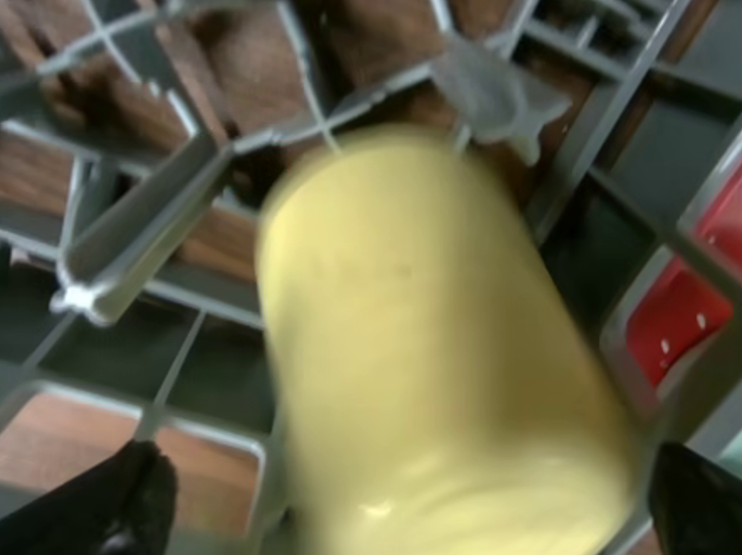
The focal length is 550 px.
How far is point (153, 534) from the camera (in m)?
0.089
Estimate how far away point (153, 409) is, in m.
0.135
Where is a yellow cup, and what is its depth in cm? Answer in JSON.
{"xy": [462, 450], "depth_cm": 7.8}
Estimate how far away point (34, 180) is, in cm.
16.5
